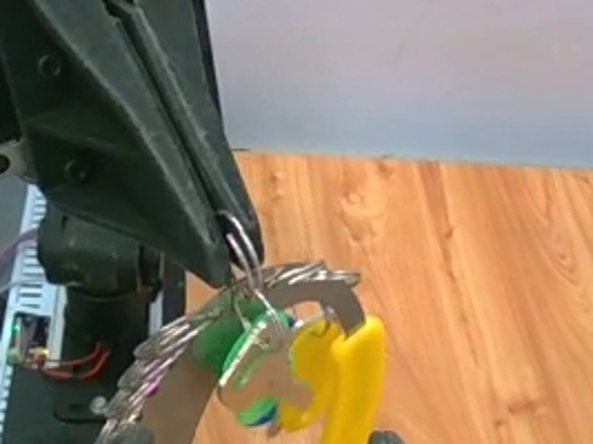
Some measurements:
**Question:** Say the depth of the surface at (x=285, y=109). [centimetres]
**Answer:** The camera is 96.3 centimetres from the surface at (x=285, y=109).

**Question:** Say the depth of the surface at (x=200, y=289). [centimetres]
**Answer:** The camera is 76.8 centimetres from the surface at (x=200, y=289).

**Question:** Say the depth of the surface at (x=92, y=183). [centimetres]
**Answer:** The camera is 24.8 centimetres from the surface at (x=92, y=183).

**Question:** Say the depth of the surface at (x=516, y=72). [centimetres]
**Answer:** The camera is 95.3 centimetres from the surface at (x=516, y=72).

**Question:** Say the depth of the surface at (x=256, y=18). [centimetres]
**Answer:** The camera is 89.2 centimetres from the surface at (x=256, y=18).

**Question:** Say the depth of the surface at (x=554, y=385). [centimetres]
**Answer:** The camera is 73.7 centimetres from the surface at (x=554, y=385).

